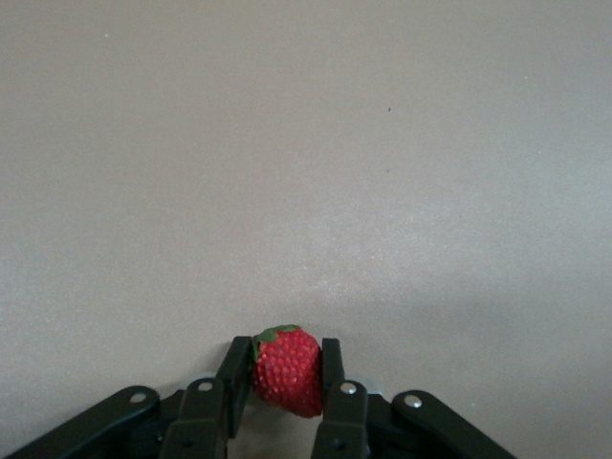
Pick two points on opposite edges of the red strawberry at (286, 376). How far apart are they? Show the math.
True size ≈ 3.1 cm
Edges: (286, 325), (286, 409)
Size in pixels = 409 - 325 = 84 px
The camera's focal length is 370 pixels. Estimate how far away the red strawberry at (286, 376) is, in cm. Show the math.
Depth = focal length * true size / size in pixels = 370 * 3.1 / 84 = 13.7 cm
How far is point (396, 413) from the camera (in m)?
0.108
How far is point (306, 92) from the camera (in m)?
0.198
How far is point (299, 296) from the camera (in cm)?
17.1
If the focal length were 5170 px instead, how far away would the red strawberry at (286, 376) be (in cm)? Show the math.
Depth = focal length * true size / size in pixels = 5170 * 3.1 / 84 = 190.8 cm
